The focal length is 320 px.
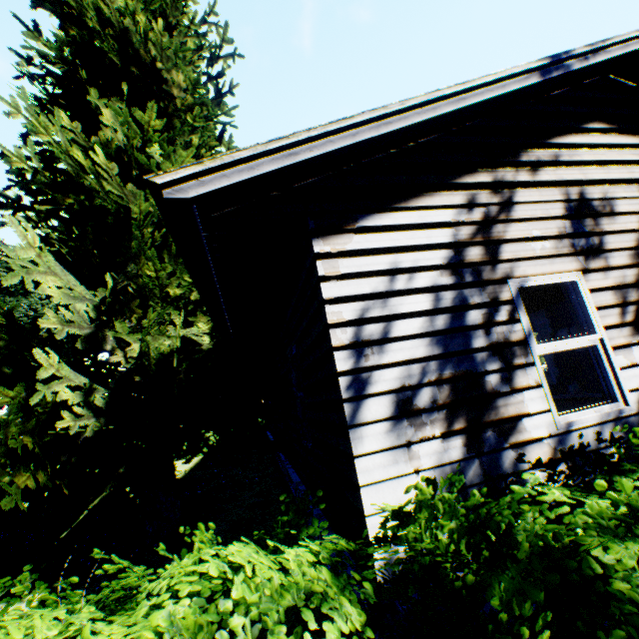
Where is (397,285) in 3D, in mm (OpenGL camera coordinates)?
(792, 348, -3229)

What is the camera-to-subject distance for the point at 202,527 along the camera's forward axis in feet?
6.47

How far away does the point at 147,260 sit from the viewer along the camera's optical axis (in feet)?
19.5

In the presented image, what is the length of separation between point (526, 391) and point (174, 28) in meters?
15.2

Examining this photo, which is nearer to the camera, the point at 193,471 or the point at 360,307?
the point at 360,307

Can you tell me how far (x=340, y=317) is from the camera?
3.02 meters

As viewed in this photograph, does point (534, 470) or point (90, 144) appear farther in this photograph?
point (90, 144)

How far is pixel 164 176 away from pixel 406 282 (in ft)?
7.65

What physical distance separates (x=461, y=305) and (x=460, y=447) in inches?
54.8

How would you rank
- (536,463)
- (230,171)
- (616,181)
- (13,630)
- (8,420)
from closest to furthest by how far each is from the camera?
1. (13,630)
2. (536,463)
3. (230,171)
4. (616,181)
5. (8,420)

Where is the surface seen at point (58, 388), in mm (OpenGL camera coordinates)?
(-4504, -1197, -5512)

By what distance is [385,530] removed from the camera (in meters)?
1.88

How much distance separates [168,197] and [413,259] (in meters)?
2.35

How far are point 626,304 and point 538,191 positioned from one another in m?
1.68

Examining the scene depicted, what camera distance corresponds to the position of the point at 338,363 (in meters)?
2.89

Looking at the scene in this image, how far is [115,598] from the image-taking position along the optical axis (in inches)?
73.9

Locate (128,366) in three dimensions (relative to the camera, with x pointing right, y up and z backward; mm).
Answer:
(-3997, -992, -6680)

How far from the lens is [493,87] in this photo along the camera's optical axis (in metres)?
3.52

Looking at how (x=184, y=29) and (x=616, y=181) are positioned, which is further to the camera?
(x=184, y=29)

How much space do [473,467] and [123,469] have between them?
6.79 m

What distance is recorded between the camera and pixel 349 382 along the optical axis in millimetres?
2867

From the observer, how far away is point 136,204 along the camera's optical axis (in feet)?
25.0

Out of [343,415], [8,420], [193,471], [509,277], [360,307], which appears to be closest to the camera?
[343,415]
